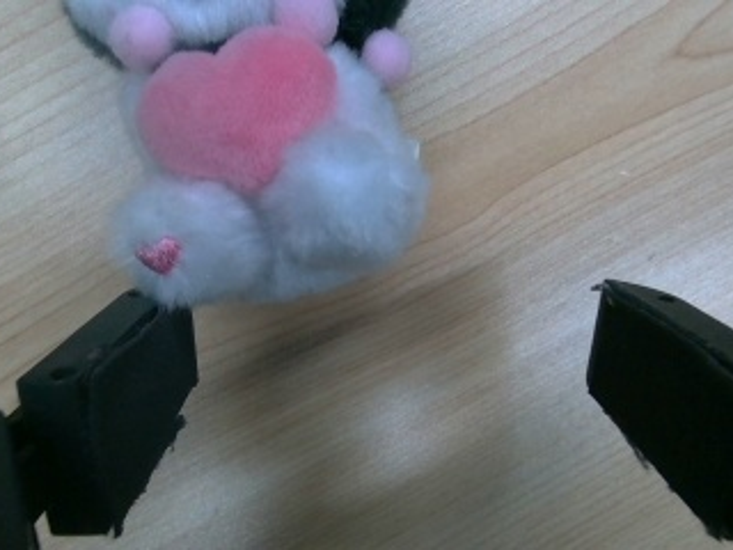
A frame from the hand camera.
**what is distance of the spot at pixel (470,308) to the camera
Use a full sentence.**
The spot at pixel (470,308) has a depth from the camera of 13 cm.

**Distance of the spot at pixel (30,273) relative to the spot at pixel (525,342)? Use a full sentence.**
From the spot at pixel (525,342) to the spot at pixel (30,273) it is 12 cm.

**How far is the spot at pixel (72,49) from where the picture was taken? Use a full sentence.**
Looking through the camera, the spot at pixel (72,49) is about 12 cm away.

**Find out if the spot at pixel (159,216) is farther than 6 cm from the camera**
Yes.

